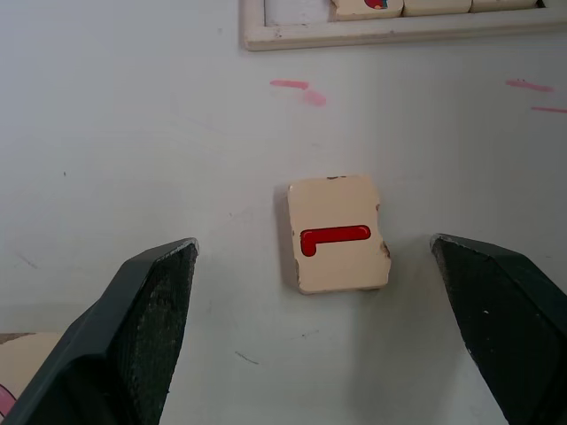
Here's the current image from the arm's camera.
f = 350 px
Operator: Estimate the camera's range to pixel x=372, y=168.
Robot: 11.5 cm
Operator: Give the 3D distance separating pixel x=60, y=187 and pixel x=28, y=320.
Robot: 4.3 cm
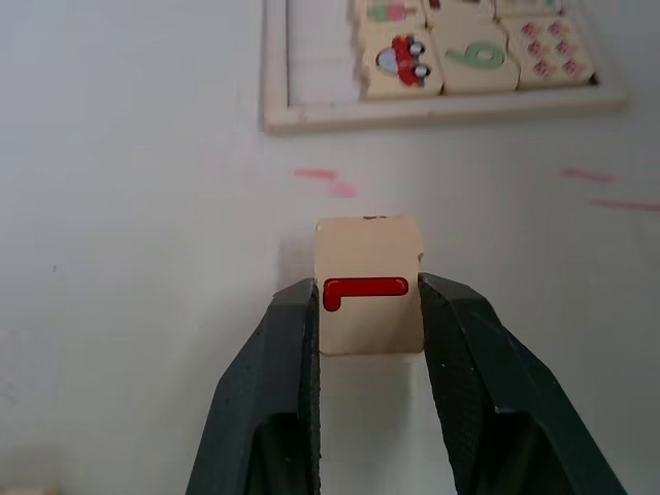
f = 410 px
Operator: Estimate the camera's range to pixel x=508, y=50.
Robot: 15.4 cm
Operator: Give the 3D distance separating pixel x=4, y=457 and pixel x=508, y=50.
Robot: 20.4 cm
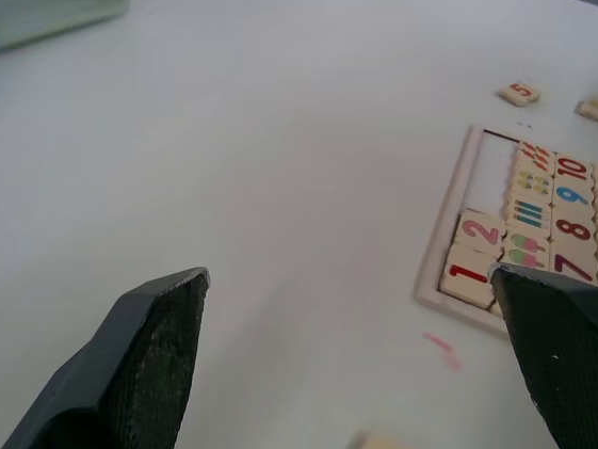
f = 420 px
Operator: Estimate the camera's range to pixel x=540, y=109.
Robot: 37.9 cm
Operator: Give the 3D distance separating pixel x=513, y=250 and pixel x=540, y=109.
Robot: 20.7 cm
